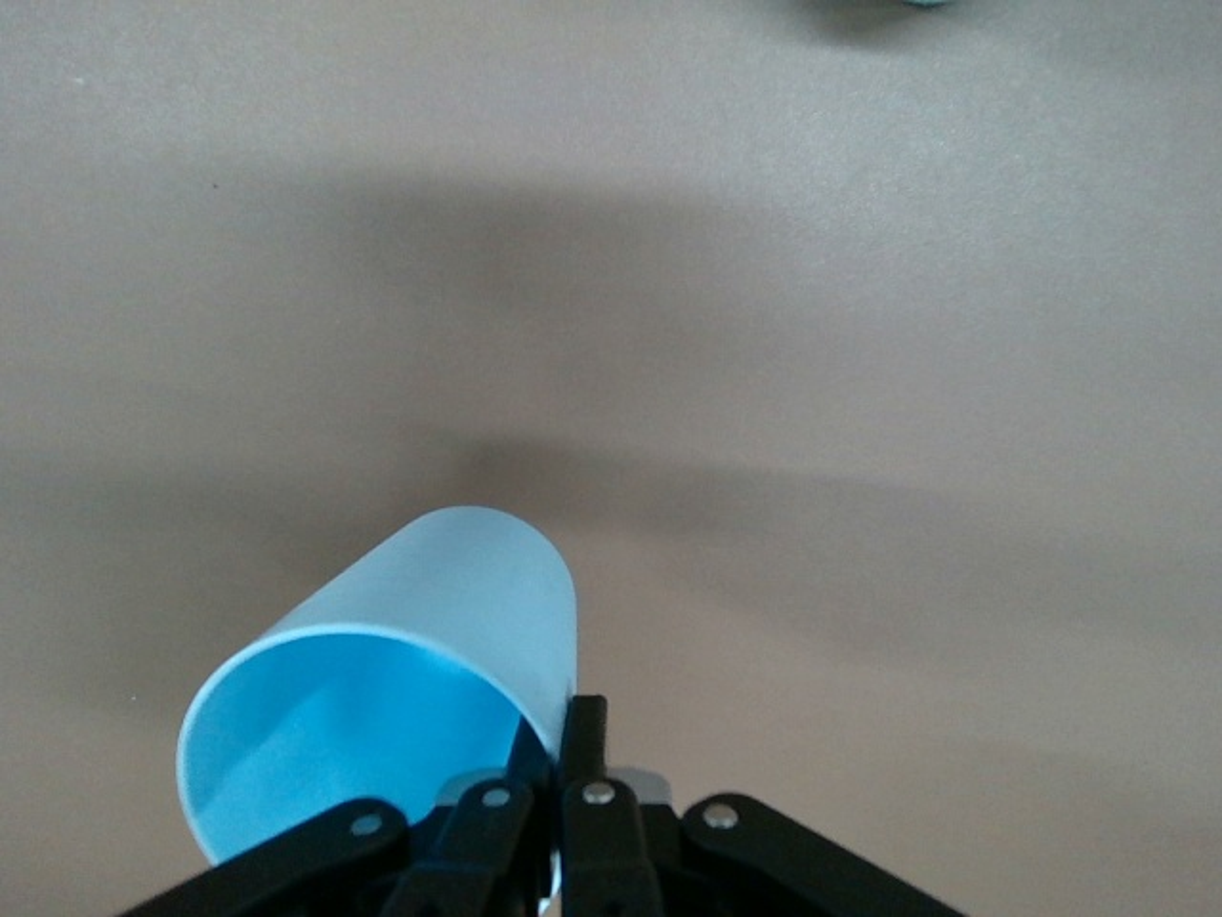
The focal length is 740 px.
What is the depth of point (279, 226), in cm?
27.2
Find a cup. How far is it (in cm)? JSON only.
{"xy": [396, 682], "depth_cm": 20.2}
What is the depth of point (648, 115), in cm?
24.5
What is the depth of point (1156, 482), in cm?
26.7
